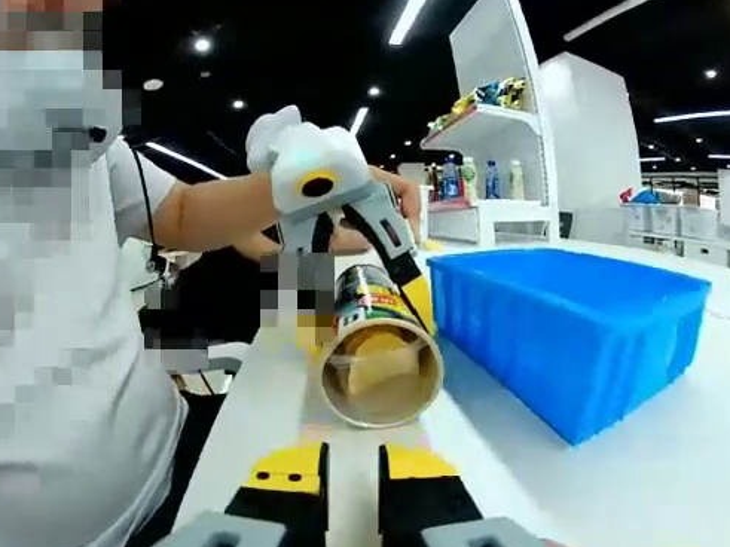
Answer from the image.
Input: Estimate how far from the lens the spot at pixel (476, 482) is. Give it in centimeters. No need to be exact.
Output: Roughly 11 centimeters
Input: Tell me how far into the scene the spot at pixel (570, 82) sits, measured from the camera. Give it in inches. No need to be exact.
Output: Roughly 79 inches
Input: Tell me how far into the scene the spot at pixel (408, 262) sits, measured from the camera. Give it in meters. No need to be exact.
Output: Roughly 0.25 meters
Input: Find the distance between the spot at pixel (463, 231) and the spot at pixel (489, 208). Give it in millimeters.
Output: Roughly 178 millimeters
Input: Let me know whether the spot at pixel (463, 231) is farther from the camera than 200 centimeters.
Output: Nope
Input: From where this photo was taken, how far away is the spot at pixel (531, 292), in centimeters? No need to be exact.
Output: Roughly 15 centimeters
